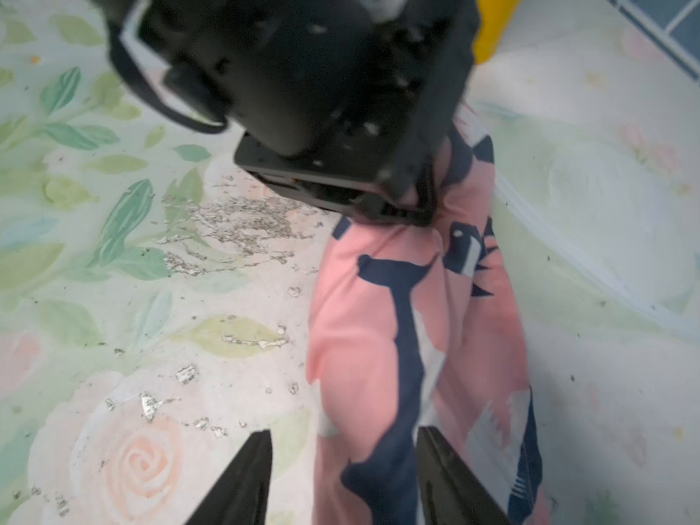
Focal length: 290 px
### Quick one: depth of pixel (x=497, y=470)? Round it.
About 15 centimeters.

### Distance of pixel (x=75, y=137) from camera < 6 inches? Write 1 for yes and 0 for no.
0

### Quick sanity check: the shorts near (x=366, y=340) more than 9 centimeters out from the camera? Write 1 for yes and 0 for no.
1

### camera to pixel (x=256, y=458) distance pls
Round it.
8 centimeters.

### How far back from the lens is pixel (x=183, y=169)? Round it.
Close to 22 centimeters.

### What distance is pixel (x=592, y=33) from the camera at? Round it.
Estimated at 36 centimeters.

